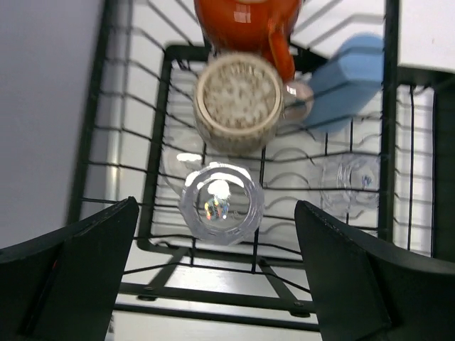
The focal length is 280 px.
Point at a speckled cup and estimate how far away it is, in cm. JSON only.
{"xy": [239, 99], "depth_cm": 19.4}
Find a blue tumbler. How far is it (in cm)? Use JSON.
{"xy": [343, 85], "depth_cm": 29.2}
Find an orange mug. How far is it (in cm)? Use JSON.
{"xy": [237, 25], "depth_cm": 19.1}
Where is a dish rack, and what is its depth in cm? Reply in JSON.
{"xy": [403, 126], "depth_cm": 41.8}
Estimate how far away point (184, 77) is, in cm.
42.2
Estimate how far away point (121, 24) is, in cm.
45.5
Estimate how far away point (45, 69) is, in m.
0.304
